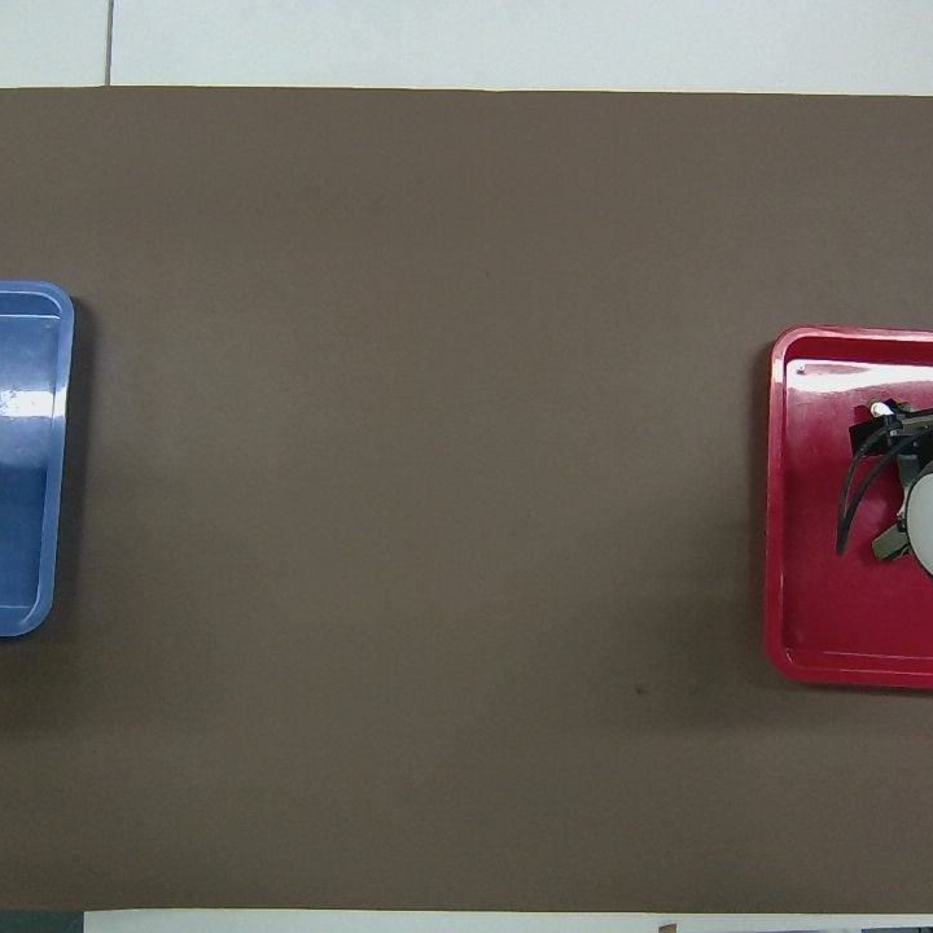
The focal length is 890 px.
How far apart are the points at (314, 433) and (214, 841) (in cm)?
39.0
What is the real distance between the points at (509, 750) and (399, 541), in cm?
22.3
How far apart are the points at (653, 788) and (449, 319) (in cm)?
48.6
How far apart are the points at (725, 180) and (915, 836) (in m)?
0.649
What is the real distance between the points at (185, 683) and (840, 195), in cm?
79.7
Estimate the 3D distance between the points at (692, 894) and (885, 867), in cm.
17.9
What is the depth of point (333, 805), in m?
0.821
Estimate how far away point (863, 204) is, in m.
0.886
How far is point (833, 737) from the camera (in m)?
0.834
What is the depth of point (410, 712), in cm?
83.8
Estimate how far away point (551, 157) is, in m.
0.888
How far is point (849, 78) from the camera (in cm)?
90.2
